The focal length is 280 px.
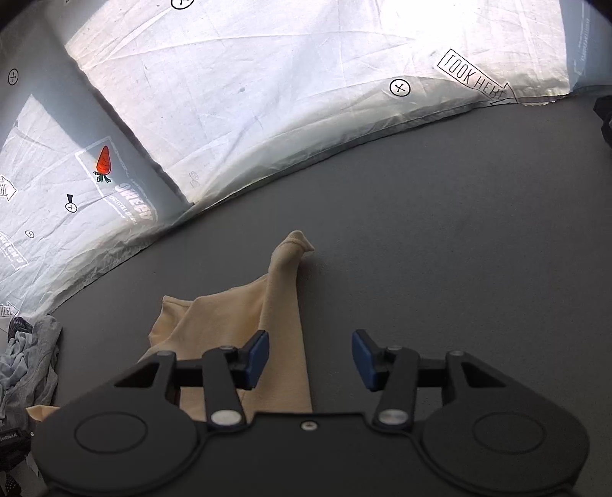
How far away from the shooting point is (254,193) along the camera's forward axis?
40.2 centimetres

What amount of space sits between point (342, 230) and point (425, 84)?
26.4 cm

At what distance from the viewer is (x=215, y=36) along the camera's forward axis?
232 millimetres

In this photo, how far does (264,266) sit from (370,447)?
267 mm

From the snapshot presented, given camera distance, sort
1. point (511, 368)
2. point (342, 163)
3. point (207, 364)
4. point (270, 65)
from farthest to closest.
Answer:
point (342, 163) > point (270, 65) > point (511, 368) > point (207, 364)

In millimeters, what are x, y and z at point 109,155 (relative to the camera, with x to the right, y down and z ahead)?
(-309, -169, 327)

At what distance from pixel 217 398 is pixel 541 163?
1.191ft

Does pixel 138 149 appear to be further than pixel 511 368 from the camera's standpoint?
Yes

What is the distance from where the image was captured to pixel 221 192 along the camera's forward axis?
40.7cm

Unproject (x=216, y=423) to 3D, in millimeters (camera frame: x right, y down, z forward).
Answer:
(-21, 35, 54)

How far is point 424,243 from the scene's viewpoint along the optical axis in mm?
241

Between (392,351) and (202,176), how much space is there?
385mm

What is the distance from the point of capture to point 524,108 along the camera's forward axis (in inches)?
11.39

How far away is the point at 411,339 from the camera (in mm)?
199

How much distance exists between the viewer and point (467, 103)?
0.321 m

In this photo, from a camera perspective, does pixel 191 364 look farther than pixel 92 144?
No

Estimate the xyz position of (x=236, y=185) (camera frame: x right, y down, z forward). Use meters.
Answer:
(-0.113, -0.120, 0.402)

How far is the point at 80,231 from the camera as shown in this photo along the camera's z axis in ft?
1.444

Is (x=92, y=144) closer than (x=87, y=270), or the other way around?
(x=92, y=144)

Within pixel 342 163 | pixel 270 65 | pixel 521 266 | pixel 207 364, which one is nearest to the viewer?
pixel 207 364

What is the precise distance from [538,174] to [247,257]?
0.347 metres

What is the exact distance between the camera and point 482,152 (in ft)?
0.901

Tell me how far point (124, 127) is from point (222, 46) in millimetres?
177
